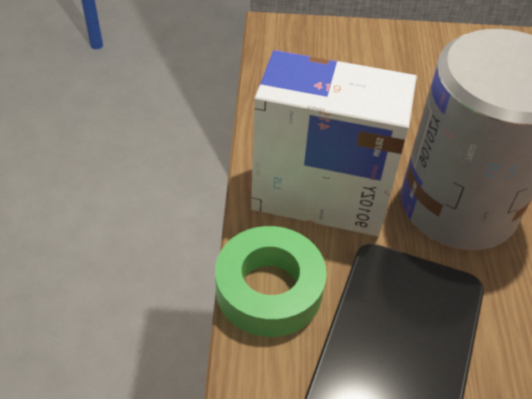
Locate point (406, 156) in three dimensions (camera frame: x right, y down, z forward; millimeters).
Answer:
(94, -29, 449)

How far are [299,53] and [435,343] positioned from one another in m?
0.260

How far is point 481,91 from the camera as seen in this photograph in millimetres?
325

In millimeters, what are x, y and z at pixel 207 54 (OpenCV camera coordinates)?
(-130, -322, 1481)

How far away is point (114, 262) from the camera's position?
1114mm

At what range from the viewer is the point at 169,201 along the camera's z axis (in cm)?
120.3

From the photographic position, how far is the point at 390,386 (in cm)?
33.3

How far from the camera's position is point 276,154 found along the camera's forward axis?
1.217 feet

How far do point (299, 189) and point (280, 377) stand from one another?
0.108 m

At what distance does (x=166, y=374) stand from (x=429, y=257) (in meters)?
0.679

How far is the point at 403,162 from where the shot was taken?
44.5 centimetres

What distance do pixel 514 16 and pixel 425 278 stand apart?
0.616 meters

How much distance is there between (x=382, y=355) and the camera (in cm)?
34.4

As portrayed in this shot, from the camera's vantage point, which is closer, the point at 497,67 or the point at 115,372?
the point at 497,67

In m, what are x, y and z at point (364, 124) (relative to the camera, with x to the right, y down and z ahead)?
(0.050, -0.038, 0.339)

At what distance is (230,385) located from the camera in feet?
1.113

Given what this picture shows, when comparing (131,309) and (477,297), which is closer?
(477,297)

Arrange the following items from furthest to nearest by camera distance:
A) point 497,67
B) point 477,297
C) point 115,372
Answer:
point 115,372, point 477,297, point 497,67

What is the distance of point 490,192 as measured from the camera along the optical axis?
355 millimetres

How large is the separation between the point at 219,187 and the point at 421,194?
861mm

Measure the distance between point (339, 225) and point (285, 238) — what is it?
1.73 inches

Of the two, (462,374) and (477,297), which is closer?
(462,374)

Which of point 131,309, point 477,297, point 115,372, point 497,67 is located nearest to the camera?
point 497,67
